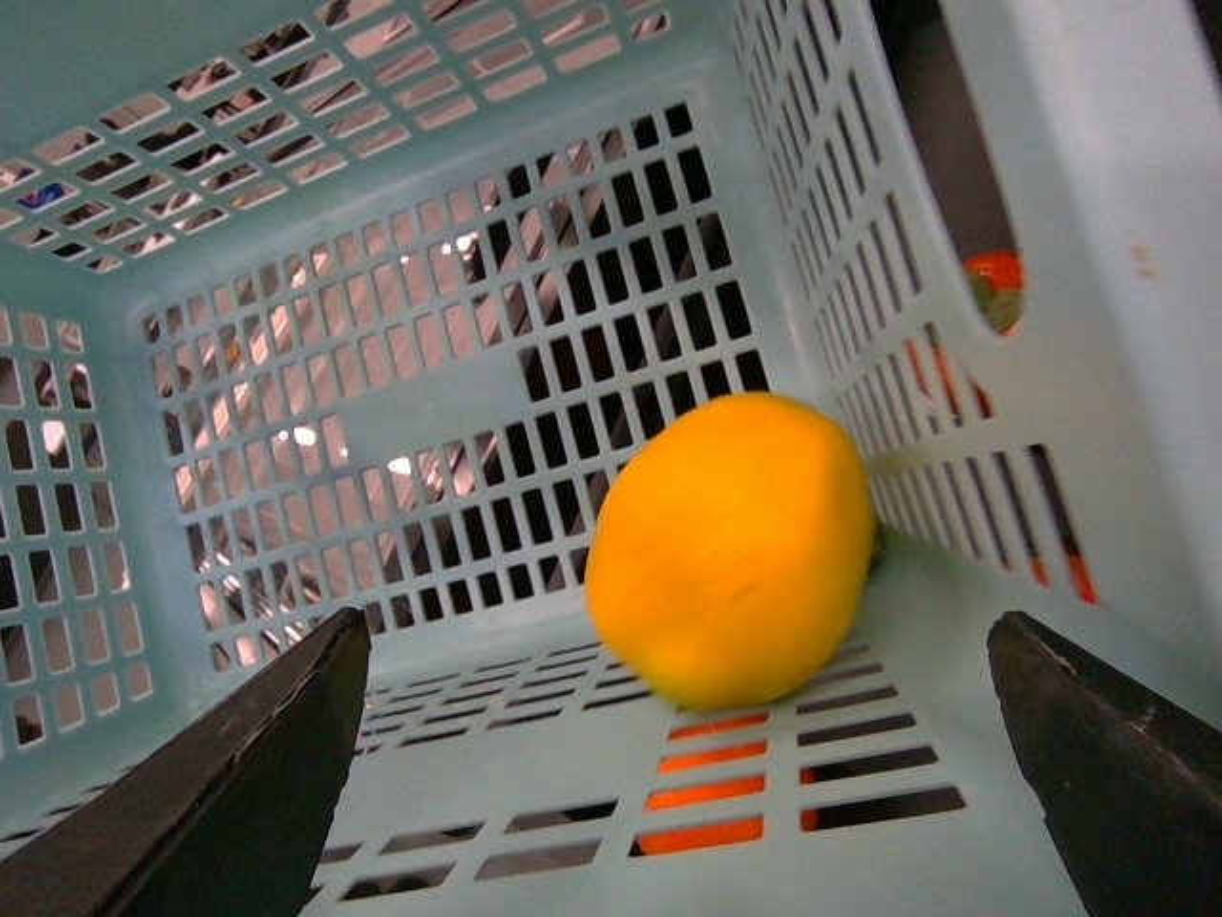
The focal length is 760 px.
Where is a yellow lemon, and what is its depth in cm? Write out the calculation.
Pixel: (736, 545)
Edges: (627, 662), (851, 438)
Apparent size = sqrt((851 - 627)^2 + (662 - 438)^2) = 317 px
Real size ≈ 8.2 cm
Distance = focal length * real size / apparent size = 760 * 8.2 / 317 = 19.7 cm
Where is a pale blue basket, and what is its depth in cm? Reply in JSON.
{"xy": [461, 344], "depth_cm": 32.3}
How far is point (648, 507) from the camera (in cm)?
19.2
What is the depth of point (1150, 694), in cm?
8.1
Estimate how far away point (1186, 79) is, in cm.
8.8
